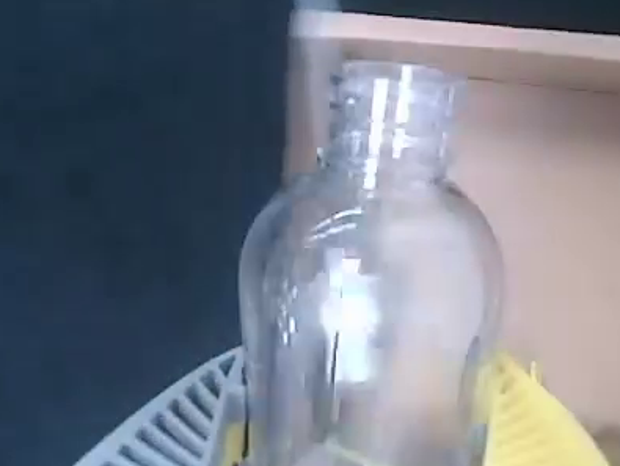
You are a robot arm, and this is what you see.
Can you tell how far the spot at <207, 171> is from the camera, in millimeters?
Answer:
About 267mm
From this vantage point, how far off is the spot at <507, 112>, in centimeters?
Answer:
About 25.6cm
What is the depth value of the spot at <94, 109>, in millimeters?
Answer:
About 268mm
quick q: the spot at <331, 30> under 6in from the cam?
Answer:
Nope
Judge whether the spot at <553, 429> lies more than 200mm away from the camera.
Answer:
Nope
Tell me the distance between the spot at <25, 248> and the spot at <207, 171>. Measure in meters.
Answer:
About 0.076m
